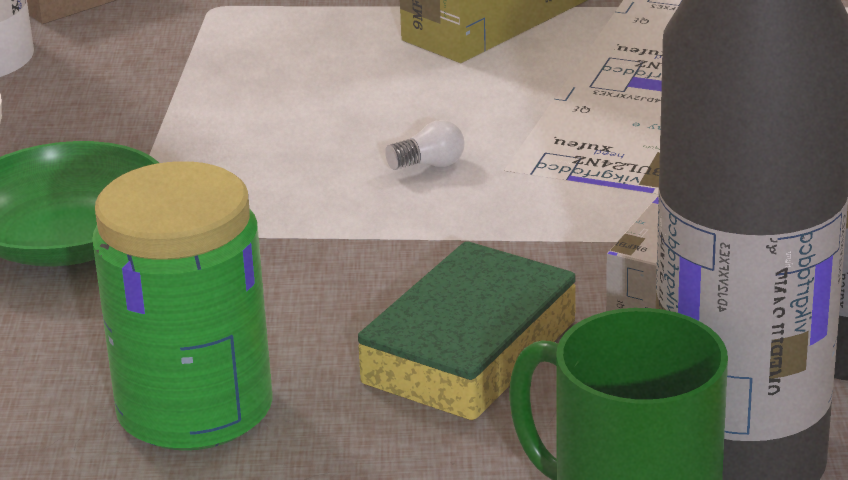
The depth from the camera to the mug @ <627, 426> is 92 cm.
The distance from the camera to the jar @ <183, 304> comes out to 103 cm.
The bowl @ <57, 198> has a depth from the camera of 130 cm.
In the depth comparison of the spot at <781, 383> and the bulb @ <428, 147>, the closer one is the spot at <781, 383>.
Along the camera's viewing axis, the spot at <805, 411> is 101 cm out.
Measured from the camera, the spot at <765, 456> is 101 cm away.
